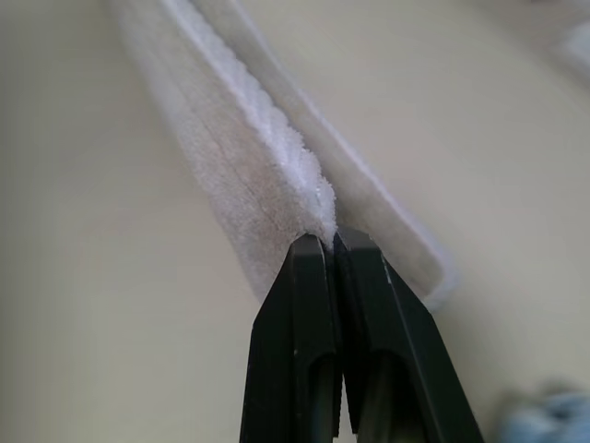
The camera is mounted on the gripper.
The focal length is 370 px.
Distance of the spot at (x=371, y=279) from the lens? The distance between the lens and the spot at (x=371, y=279) is 2.7 in.
The spot at (x=371, y=279) from the spot at (x=339, y=377), distance? The 3D distance between the spot at (x=371, y=279) and the spot at (x=339, y=377) comes to 0.7 in.
Quick one: the spot at (x=230, y=171) or the spot at (x=339, y=377), which is farther out from the camera? Between the spot at (x=339, y=377) and the spot at (x=230, y=171), the more distant from the lens is the spot at (x=230, y=171).
Which one is farther, camera-wise: the spot at (x=310, y=306) or the spot at (x=312, y=179)? As for the spot at (x=310, y=306) and the spot at (x=312, y=179), the farther away is the spot at (x=312, y=179).
Measure the straight-line distance from the spot at (x=310, y=306) to the spot at (x=312, y=179). The distance from the spot at (x=310, y=306) to the spot at (x=312, y=179) is 1.6 in.
Let me know the depth of the spot at (x=257, y=373). Relative to the camera, the spot at (x=257, y=373) sits at a depth of 2.3 in.
What's the distance between the spot at (x=383, y=310) and the spot at (x=230, y=171)? The direct distance between the spot at (x=383, y=310) and the spot at (x=230, y=171) works out to 3.0 in.
Depth estimate for the spot at (x=383, y=310), please. The camera sees the spot at (x=383, y=310) at a depth of 2.5 in.
